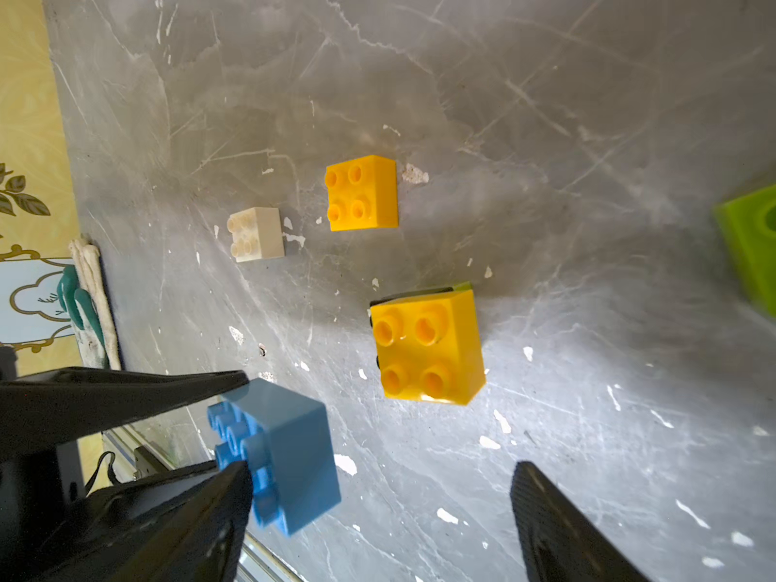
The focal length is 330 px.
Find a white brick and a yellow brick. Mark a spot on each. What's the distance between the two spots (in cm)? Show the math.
White brick: pixel (255, 234), depth ≈ 21.9 cm
Yellow brick: pixel (362, 194), depth ≈ 16.2 cm
Difference in the image plane ≈ 7.4 cm
Depth difference = 21.9 - 16.2 = 5.7 cm
Distance = sqrt(difference in the image plane^2 + depth difference^2) = sqrt(7.4^2 + 5.7^2) = 9.3 cm
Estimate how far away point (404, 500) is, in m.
0.199
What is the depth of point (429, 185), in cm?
16.2
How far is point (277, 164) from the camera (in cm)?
22.6
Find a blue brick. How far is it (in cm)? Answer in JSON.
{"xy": [286, 453], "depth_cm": 9.5}
